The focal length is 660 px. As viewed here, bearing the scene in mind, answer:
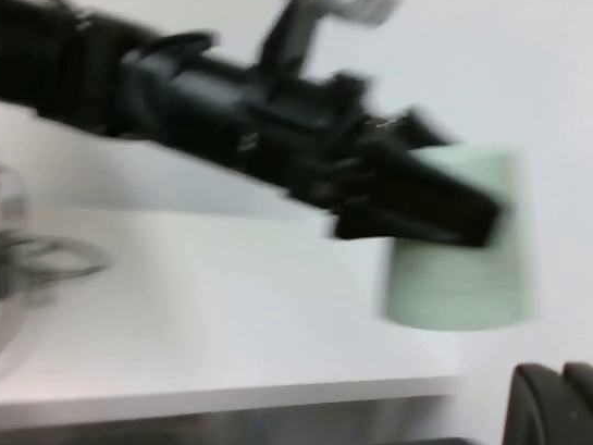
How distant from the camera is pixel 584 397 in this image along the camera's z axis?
98 mm

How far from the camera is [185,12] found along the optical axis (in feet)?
3.306

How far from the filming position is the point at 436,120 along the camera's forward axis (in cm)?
90.8

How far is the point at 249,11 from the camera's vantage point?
1.043 metres

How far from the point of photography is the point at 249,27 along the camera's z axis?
105.4 centimetres

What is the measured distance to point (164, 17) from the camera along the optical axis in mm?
1001

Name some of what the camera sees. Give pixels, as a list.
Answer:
- cup (455,251)
